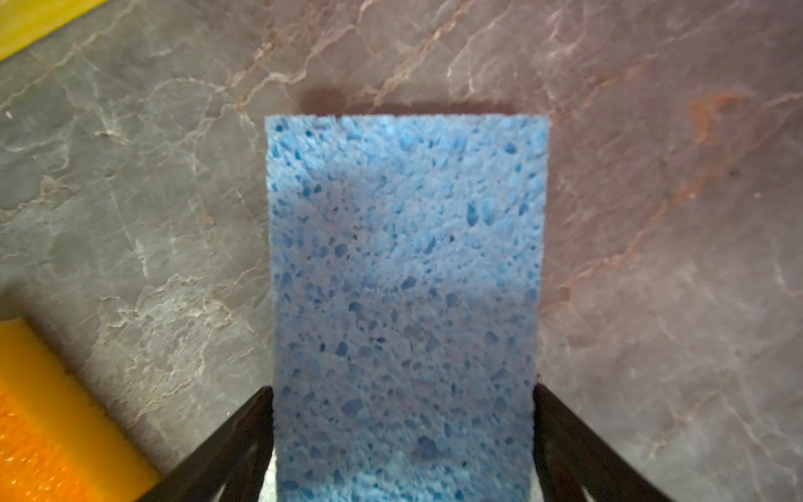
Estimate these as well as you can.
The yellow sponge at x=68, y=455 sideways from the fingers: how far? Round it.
0.10 metres left.
